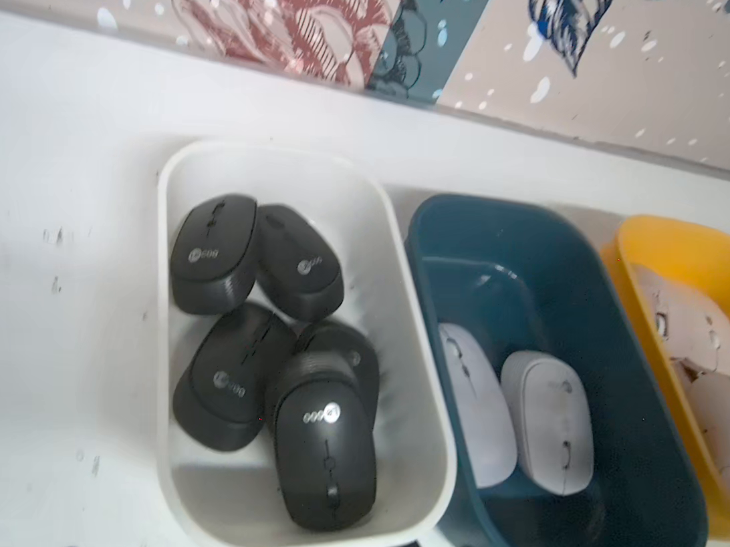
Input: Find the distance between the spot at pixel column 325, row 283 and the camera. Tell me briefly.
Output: 0.322 m, roughly.
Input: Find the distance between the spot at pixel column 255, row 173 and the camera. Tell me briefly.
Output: 0.333 m, roughly.
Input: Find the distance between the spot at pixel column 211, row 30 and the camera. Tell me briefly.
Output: 0.461 m, roughly.
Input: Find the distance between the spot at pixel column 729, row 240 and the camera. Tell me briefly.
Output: 0.486 m, roughly.
